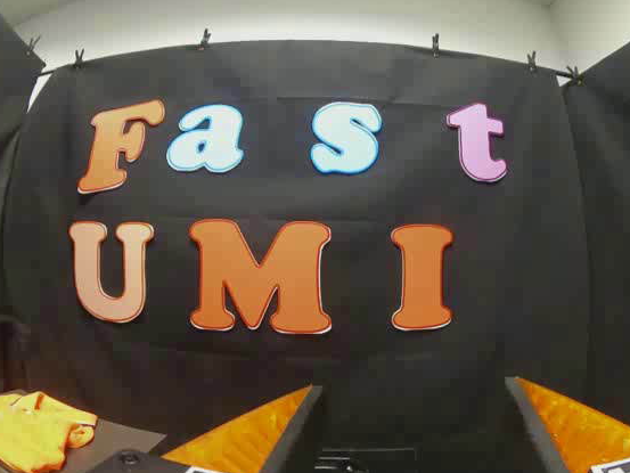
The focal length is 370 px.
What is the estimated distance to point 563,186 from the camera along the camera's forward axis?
1006 mm

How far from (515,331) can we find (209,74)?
1353 mm

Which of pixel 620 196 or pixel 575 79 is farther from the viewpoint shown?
pixel 575 79

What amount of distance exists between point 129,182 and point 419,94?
3.228 feet

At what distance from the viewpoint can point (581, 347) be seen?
2.969ft

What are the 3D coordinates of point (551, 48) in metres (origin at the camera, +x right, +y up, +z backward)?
(1.405, 1.407, -1.671)

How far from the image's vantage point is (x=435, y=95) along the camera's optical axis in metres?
1.088

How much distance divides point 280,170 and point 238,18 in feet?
4.586

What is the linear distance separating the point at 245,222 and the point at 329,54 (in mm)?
707

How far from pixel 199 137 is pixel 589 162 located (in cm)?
127.2

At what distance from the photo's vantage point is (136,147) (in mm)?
1043

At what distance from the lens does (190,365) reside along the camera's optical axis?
3.044 ft

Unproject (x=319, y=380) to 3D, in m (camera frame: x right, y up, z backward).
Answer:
(-0.008, -0.437, -0.918)

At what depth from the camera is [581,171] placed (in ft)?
3.247

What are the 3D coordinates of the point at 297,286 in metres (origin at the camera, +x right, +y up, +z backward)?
(-0.048, -0.149, -0.958)

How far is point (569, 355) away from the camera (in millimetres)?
903

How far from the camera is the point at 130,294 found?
962mm

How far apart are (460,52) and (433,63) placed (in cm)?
14.6

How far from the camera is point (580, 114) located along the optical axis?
39.39 inches
